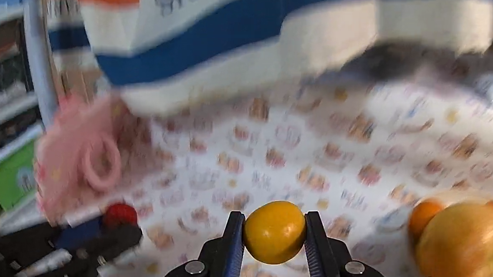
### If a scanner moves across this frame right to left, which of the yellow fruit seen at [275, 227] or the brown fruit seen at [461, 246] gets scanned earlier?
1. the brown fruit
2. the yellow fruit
1

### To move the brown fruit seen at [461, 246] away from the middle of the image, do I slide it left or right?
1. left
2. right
2

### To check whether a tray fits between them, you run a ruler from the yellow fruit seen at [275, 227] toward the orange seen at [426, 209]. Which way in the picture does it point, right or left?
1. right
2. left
1

